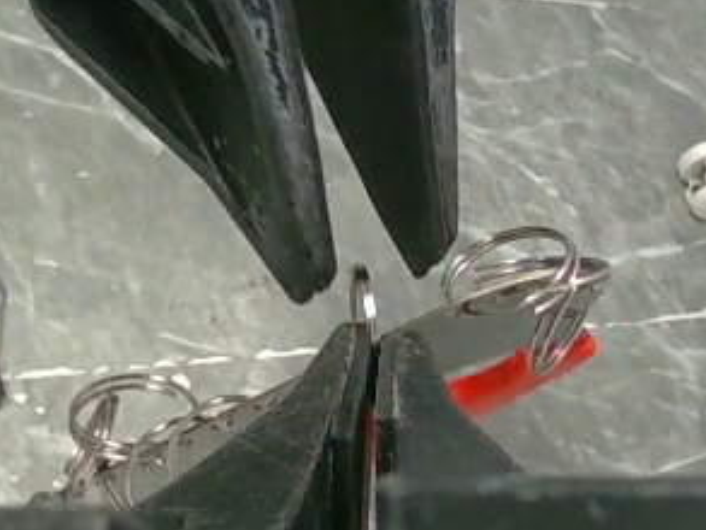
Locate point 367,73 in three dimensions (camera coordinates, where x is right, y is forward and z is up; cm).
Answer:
(0.3, 17.0, 3.5)

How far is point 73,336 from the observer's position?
384mm

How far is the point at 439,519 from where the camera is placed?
34 mm

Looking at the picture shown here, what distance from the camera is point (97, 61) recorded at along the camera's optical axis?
17.2 centimetres

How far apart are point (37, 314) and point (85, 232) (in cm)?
4.3

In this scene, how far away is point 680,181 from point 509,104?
0.111 m

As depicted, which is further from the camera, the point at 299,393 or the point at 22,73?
the point at 22,73

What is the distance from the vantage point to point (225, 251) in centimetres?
42.4

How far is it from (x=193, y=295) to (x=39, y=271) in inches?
2.46

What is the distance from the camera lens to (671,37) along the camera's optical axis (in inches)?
23.86

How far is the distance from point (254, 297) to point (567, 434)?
15.5 cm

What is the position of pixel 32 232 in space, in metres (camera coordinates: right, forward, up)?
(-0.132, 0.401, 0.014)

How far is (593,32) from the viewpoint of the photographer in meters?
0.582

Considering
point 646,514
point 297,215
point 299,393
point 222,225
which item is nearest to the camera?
point 646,514

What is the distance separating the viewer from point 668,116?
565mm

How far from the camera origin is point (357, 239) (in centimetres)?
44.9

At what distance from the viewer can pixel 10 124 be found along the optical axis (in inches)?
16.66

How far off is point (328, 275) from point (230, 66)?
0.036 meters

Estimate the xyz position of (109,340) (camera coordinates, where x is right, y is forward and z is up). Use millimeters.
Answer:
(-97, 388, -30)

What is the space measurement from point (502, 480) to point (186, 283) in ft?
1.257

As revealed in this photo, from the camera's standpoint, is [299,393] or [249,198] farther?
[249,198]

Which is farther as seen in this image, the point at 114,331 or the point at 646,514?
the point at 114,331

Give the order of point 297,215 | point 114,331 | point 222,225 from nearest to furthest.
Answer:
point 297,215
point 114,331
point 222,225
